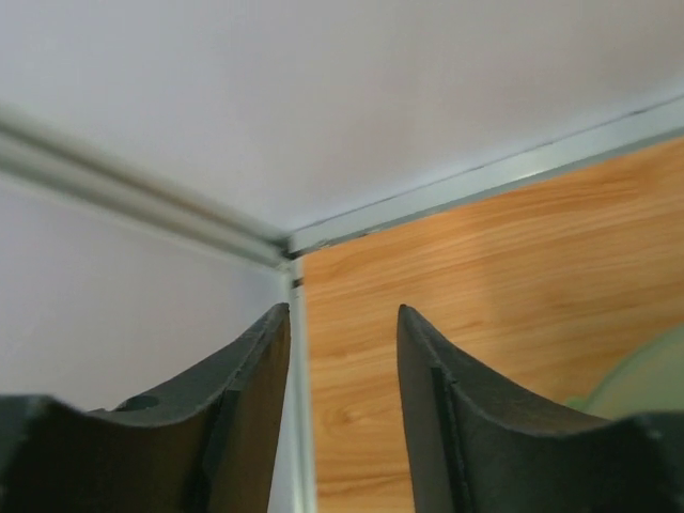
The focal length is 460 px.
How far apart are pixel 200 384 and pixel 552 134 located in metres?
0.34

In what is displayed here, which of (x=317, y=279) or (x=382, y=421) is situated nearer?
(x=382, y=421)

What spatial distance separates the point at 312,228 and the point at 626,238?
0.27 meters

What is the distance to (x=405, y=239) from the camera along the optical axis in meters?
0.39

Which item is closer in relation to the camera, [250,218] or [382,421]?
[382,421]

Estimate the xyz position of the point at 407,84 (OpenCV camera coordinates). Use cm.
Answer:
(4.0, -10.4, 28.1)

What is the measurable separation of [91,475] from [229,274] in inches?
15.14

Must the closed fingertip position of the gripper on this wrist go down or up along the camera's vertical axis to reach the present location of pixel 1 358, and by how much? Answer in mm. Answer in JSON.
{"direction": "down", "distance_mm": 37}

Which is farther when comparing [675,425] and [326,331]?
[326,331]

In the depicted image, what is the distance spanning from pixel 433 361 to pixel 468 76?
0.752 feet

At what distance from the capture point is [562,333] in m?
0.30

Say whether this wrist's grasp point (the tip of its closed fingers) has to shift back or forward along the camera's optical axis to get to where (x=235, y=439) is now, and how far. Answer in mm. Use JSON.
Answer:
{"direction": "back", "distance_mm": 78}

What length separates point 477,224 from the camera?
0.36 m

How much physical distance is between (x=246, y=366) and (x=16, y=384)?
0.23 metres

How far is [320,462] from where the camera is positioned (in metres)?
0.38

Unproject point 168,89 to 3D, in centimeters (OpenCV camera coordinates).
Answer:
(-10.1, -9.7, 26.9)

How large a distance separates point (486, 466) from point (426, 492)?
0.04 m

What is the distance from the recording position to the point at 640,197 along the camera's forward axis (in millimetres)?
302

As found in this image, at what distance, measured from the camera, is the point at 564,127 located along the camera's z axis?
0.34 meters

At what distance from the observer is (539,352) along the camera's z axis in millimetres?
310

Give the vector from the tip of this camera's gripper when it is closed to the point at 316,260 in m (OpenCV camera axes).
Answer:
(-0.024, -0.015, 0.289)

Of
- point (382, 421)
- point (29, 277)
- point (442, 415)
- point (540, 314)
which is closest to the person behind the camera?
point (442, 415)

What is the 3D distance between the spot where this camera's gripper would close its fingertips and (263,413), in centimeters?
5.8

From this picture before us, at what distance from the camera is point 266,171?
36.4cm

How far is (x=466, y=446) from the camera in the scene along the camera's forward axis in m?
0.06

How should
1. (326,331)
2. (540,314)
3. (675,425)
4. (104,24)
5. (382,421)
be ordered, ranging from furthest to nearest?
(326,331), (382,421), (540,314), (104,24), (675,425)

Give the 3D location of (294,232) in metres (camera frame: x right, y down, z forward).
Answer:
(-0.048, -0.024, 0.471)
